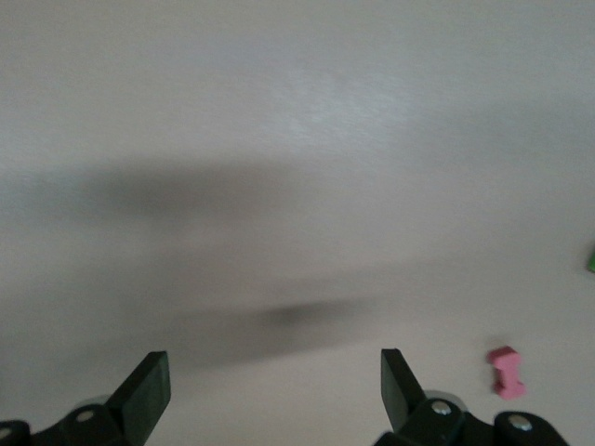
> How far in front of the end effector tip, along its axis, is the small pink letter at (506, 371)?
about 5.7cm
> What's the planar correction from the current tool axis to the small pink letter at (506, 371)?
14.3cm to the right; 4.1cm down
